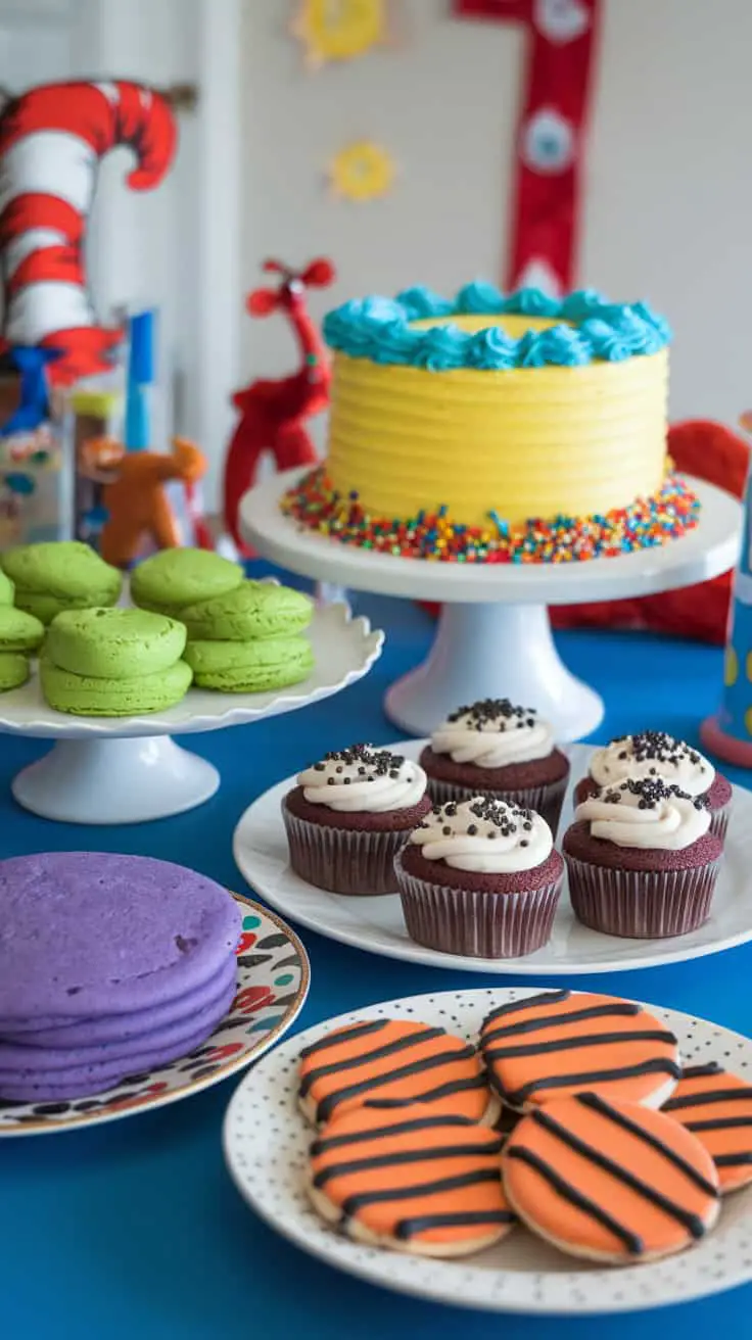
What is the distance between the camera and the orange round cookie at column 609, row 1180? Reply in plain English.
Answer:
The distance from the camera to the orange round cookie at column 609, row 1180 is 0.89 meters.
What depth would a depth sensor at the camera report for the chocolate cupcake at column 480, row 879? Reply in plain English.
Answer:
The distance from the camera to the chocolate cupcake at column 480, row 879 is 1.07 meters.
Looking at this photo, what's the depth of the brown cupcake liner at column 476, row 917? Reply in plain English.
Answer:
The brown cupcake liner at column 476, row 917 sits 1.07 meters from the camera.
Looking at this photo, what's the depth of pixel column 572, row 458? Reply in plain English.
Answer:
In this image, the depth of pixel column 572, row 458 is roughly 1.34 meters.
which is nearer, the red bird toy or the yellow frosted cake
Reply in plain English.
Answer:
Out of the red bird toy and the yellow frosted cake, closest to the camera is the yellow frosted cake.
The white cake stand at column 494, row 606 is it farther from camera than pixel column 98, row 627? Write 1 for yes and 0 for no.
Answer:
1
